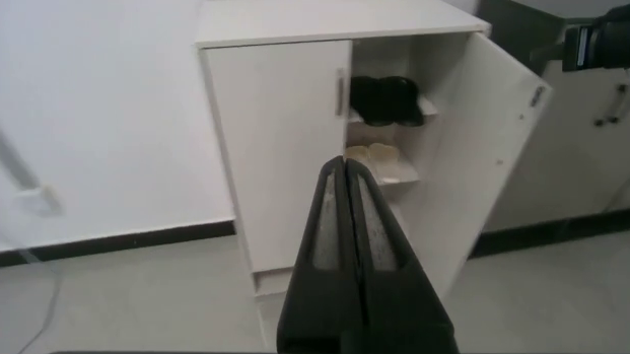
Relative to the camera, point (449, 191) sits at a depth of 65 cm.
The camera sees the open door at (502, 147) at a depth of 49 cm.
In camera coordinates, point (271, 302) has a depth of 86 cm.
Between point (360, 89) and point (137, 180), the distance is 58 cm.
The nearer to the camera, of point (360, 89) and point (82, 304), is point (360, 89).
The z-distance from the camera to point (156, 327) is 81 cm.
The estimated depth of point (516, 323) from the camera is 83 cm.
